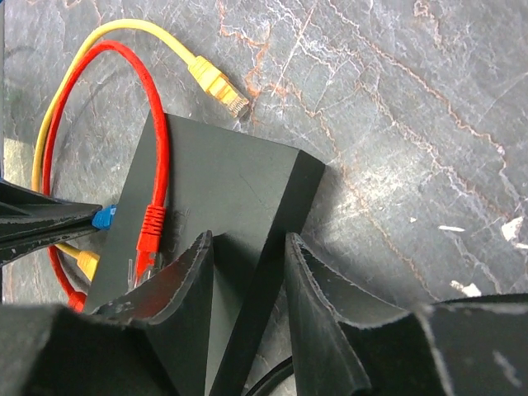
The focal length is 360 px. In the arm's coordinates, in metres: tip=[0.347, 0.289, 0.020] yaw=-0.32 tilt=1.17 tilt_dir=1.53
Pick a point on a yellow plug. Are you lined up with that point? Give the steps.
Yellow plug: at (212, 80)
Spot straight below the gripper: (250, 240)
Offset right in the picture ~ -0.029 m
Offset up in the picture ~ 0.085 m
Picture right, in the arm's axes = (cos(yaw), sin(yaw)) = (cos(-0.32), sin(-0.32)) = (0.949, -0.315)
Picture up, in the arm's axes = (-sin(yaw), cos(yaw)) = (0.315, 0.949)
Move = offset right * picture right + offset up * picture up = -0.029 * (0.949, -0.315) + 0.085 * (0.315, 0.949) = (-0.001, 0.090) m
Target = tip + move = (0.347, 0.289) + (-0.001, 0.090) = (0.346, 0.379) m
Distance to move = sqrt((-0.001)**2 + 0.090**2) = 0.090 m
Lined up (within 0.02 m)? 0.090 >= 0.02, so no
